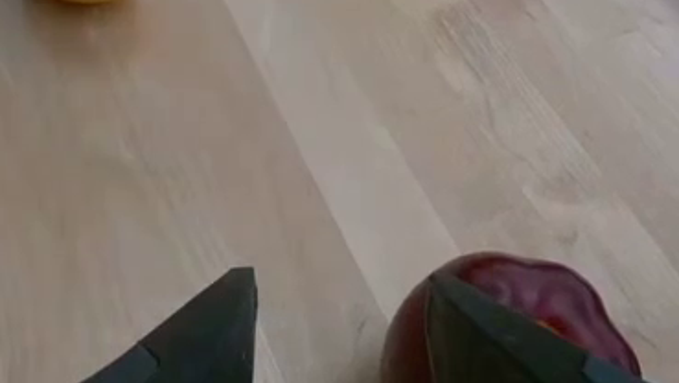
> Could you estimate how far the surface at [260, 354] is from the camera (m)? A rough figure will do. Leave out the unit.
0.22
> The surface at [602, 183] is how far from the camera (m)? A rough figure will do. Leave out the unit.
0.30
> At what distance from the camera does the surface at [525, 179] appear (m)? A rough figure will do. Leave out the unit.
0.30
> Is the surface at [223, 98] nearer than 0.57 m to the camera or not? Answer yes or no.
Yes.
